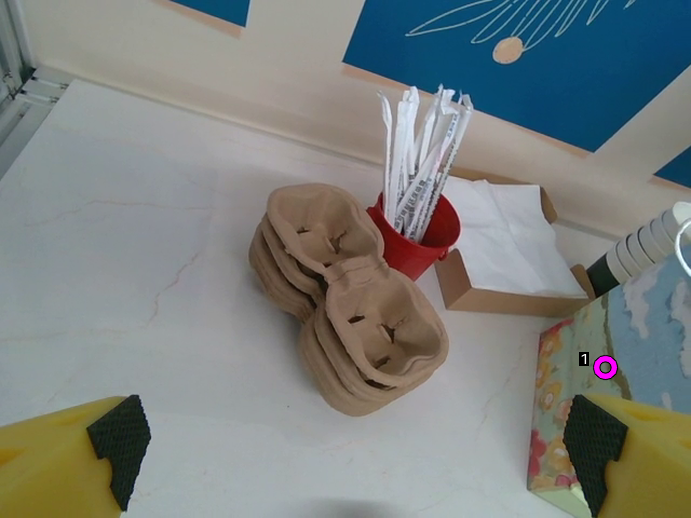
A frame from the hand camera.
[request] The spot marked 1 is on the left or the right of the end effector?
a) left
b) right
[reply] b
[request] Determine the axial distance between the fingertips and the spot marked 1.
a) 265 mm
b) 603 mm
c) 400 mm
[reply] a
